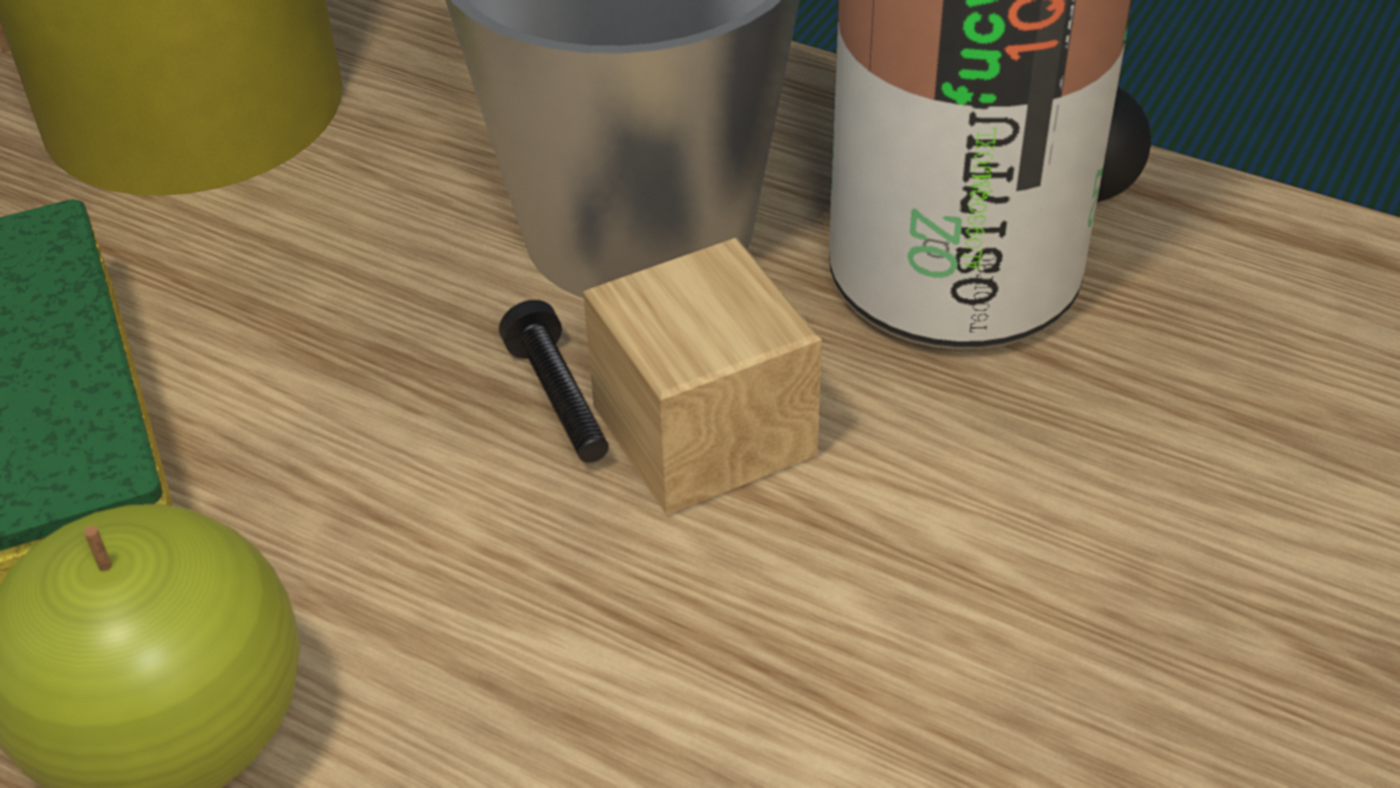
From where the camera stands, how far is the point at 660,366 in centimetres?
38.4

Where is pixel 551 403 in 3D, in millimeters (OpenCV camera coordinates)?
(-36, 2, 422)

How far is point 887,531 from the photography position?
402 mm

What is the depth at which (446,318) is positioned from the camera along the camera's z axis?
45.6 cm

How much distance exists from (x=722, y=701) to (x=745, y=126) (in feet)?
0.458

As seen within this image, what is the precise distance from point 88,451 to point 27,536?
0.076 feet

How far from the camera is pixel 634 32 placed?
1.560 ft

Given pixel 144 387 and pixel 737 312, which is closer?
pixel 737 312

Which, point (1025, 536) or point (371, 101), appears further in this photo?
point (371, 101)

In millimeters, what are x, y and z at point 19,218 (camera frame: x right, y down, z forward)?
(-169, -44, 437)

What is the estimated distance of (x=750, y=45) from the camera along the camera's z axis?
401mm

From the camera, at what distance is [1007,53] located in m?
0.376

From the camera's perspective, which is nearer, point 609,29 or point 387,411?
point 387,411

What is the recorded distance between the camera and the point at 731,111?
16.30 inches

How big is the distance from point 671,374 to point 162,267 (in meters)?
0.168

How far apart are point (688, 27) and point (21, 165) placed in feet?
0.650

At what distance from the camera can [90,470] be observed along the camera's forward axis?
37.6cm
